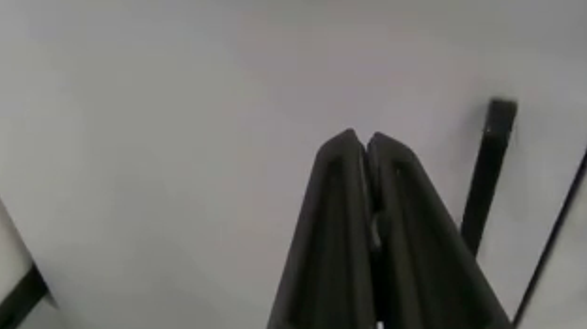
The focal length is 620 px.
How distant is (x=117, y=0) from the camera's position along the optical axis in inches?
11.95

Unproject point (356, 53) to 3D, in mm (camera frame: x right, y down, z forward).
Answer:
(28, -49, 273)

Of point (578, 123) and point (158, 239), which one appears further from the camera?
point (158, 239)

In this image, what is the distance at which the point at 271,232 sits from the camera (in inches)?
15.30

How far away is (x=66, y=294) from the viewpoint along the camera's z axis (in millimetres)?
574

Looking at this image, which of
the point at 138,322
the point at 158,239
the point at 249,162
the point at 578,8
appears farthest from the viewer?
the point at 138,322

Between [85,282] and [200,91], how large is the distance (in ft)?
0.945

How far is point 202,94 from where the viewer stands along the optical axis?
12.85 inches

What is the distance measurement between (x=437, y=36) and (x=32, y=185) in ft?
1.094

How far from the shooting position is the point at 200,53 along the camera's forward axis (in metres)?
0.307

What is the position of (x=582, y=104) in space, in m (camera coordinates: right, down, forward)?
(0.120, -0.025, 0.248)

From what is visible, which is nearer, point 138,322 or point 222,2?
point 222,2

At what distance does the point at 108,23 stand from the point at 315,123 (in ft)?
0.385

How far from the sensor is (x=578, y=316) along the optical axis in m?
0.337

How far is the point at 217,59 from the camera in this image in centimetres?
30.5

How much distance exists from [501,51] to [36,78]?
0.879 ft

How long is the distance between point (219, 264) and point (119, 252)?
0.092m

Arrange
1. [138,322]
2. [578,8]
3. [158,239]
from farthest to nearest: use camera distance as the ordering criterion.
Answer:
[138,322] > [158,239] > [578,8]

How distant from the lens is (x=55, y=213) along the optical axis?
0.474m

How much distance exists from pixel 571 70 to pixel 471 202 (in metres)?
0.073

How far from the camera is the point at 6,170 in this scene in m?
0.459

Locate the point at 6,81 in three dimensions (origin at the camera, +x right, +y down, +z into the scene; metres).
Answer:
(-0.177, -0.051, 0.385)

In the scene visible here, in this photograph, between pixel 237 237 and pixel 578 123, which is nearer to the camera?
pixel 578 123
